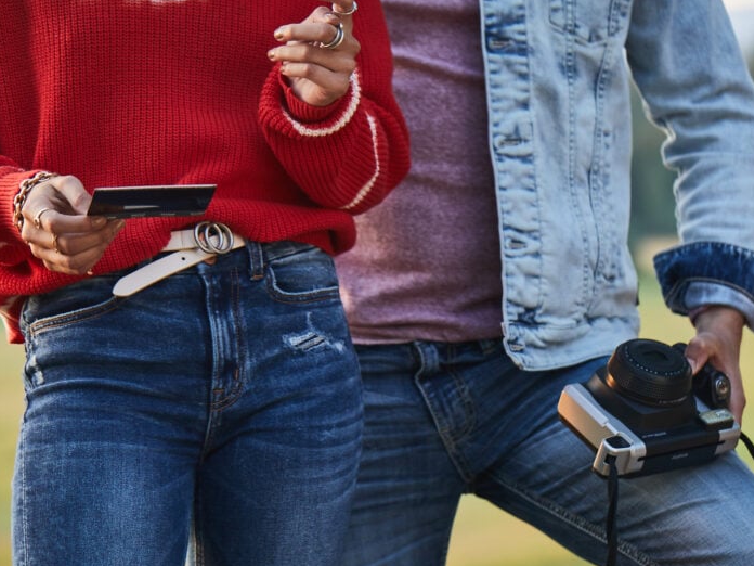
Query: Width across the instant camera seen at <651, 411>, please.
Result: About 0.15 meters.
Query: Please work out how wide the camera lens is.
Result: About 0.07 meters.
